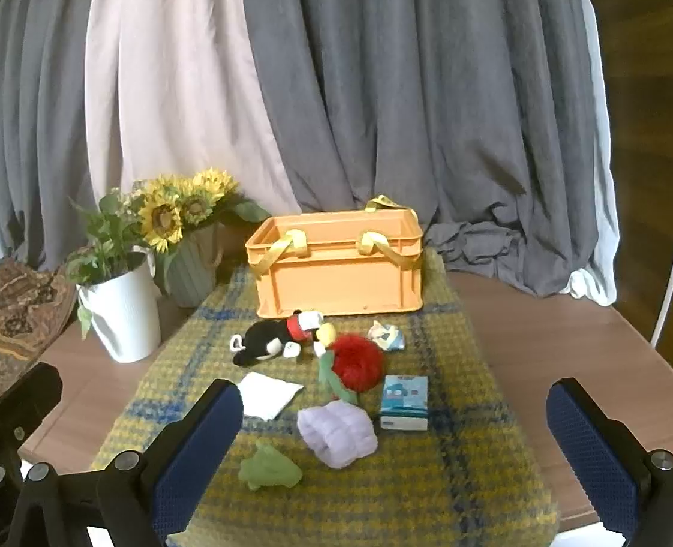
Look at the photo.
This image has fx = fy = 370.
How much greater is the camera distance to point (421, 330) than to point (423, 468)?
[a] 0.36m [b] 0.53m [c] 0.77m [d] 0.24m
d

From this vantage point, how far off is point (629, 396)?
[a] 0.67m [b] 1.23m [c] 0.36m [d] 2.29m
c

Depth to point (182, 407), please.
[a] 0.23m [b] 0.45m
b

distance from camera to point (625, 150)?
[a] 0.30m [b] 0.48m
b

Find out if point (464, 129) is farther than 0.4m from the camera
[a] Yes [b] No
a

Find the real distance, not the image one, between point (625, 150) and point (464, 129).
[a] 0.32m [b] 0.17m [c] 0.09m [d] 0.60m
a

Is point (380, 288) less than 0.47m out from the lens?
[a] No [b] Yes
a

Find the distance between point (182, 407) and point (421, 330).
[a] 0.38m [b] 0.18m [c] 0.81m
a

